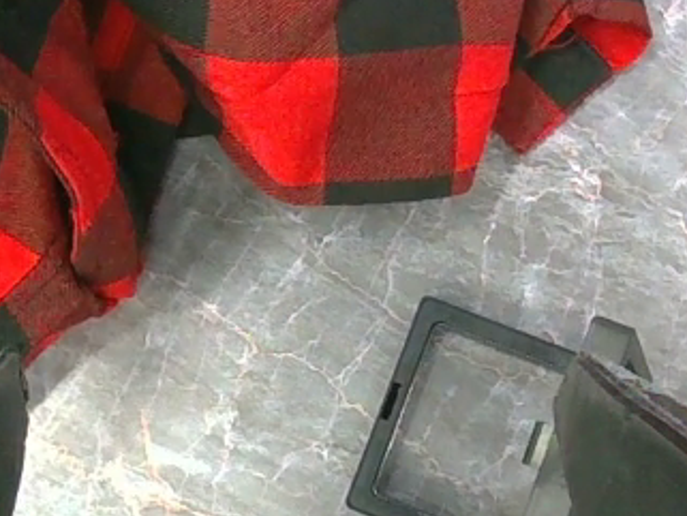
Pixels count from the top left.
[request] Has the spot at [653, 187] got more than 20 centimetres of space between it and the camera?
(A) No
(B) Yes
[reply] (B) Yes
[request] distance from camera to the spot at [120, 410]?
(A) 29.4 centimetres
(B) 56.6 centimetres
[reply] (A) 29.4 centimetres
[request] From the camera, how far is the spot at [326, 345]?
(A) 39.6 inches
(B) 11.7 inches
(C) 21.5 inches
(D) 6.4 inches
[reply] (B) 11.7 inches
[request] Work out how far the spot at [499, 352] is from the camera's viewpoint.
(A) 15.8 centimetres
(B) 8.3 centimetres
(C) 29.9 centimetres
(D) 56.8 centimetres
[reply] (C) 29.9 centimetres
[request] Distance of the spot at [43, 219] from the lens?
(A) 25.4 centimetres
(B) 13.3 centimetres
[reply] (A) 25.4 centimetres
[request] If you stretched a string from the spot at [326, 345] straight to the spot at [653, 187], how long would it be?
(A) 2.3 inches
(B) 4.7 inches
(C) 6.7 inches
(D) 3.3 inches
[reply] (B) 4.7 inches
